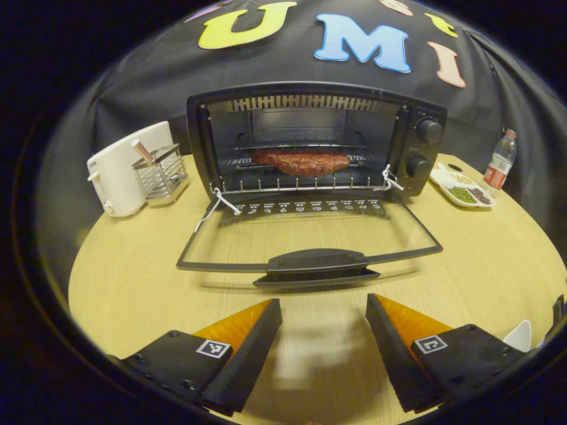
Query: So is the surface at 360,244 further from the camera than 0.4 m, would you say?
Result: No
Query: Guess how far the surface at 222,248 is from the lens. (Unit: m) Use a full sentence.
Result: The surface at 222,248 has a depth from the camera of 0.234 m.
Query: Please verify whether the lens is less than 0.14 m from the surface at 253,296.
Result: No
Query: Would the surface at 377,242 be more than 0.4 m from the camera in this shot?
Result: No
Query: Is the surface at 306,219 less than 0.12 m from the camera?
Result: No
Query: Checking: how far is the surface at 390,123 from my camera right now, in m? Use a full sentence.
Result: The distance between the lens and the surface at 390,123 is 0.212 m.
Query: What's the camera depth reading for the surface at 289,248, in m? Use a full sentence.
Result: The estimated depth of the surface at 289,248 from the camera is 0.228 m.
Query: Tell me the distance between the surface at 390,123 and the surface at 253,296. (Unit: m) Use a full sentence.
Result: The direct distance between the surface at 390,123 and the surface at 253,296 works out to 0.308 m.
